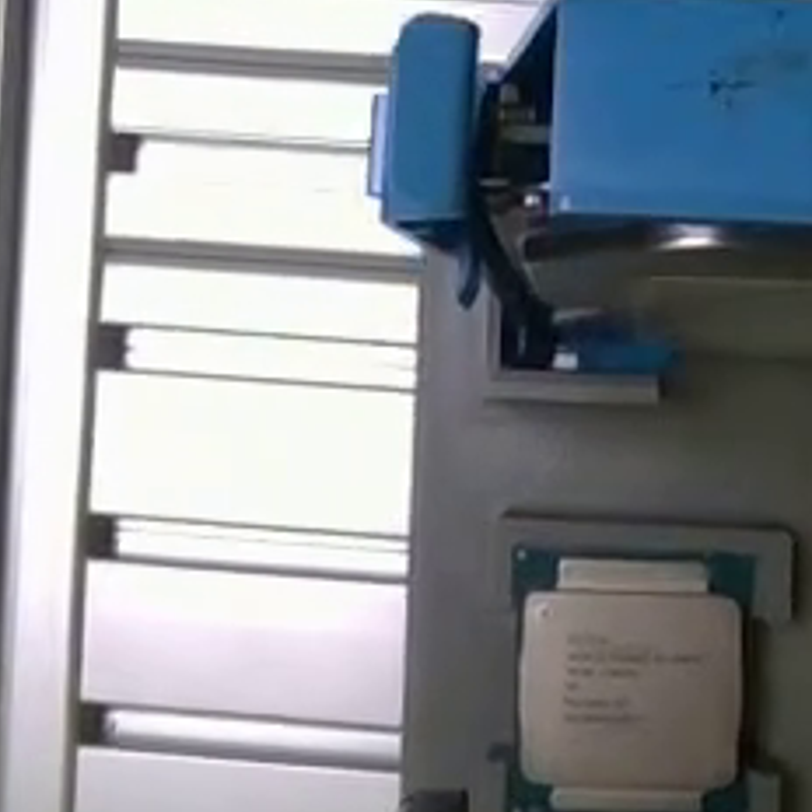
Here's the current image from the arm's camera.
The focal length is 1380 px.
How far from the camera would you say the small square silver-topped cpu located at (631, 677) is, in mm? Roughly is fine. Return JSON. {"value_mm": 262}
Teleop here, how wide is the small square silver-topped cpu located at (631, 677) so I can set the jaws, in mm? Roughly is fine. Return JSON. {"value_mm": 42}
